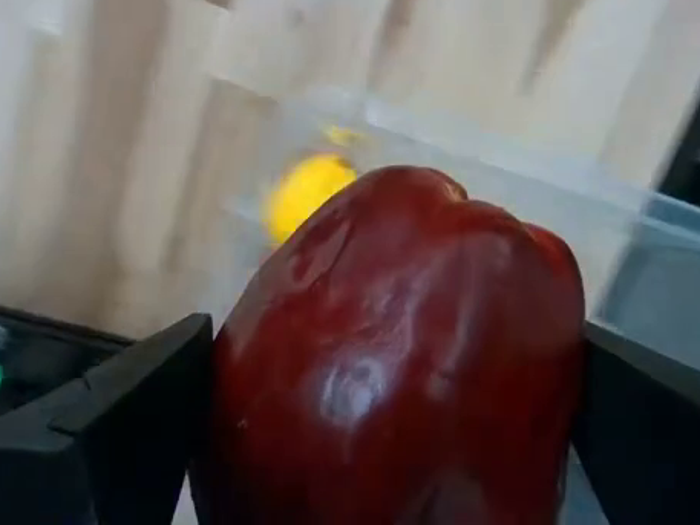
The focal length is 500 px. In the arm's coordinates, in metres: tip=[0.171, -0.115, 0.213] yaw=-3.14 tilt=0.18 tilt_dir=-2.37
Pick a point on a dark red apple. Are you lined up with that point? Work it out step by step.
Dark red apple: at (402, 342)
Going straight down, the gripper lands at: (381, 340)
Offset right in the picture ~ -0.005 m (as if seen from straight overhead; perspective puts the point's pixel right of the landing spot)
Offset up in the picture ~ 0.014 m
Picture right, in the arm's axes = (cos(yaw), sin(yaw)) = (cos(-3.14), sin(-3.14)) = (-1.000, -0.002)
Picture up, in the arm's axes = (-sin(yaw), cos(yaw)) = (0.002, -1.000)
Move = offset right * picture right + offset up * picture up = -0.005 * (-1.000, -0.002) + 0.014 * (0.002, -1.000) = (0.005, -0.014) m
Target = tip + move = (0.171, -0.115) + (0.005, -0.014) = (0.176, -0.129) m
Distance to move = sqrt(0.005**2 + (-0.014)**2) = 0.015 m
Lined up (within 0.02 m)? 0.015 < 0.02, so yes
